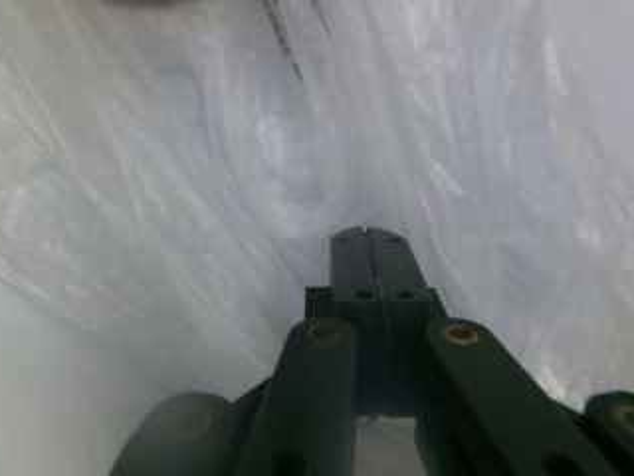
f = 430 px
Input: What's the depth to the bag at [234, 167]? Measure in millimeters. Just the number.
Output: 129
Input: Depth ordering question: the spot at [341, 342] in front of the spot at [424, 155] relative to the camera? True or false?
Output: True.
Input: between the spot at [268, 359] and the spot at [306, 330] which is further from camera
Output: spot at [268, 359]
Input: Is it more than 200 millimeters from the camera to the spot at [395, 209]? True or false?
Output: False.
